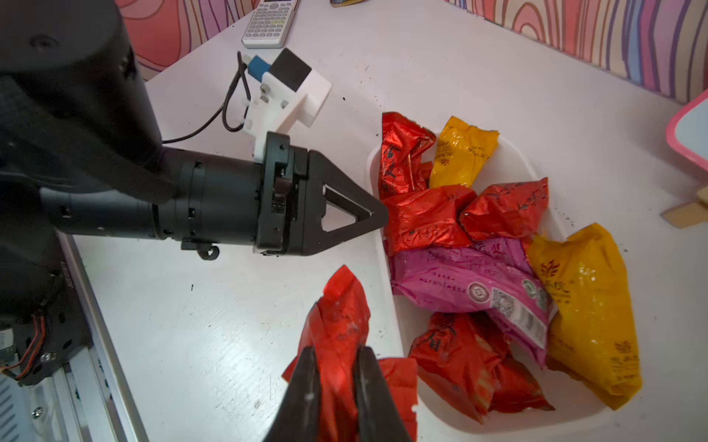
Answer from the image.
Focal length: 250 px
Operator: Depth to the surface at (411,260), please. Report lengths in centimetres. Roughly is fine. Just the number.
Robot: 22
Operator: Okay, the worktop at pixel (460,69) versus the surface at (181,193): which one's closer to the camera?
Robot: surface at (181,193)
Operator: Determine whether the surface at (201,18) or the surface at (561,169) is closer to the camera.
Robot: surface at (561,169)
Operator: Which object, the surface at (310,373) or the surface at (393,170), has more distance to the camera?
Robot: surface at (393,170)
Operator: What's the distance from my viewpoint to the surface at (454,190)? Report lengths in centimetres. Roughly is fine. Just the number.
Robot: 23
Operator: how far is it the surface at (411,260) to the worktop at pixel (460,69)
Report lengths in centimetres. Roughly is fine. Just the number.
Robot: 34
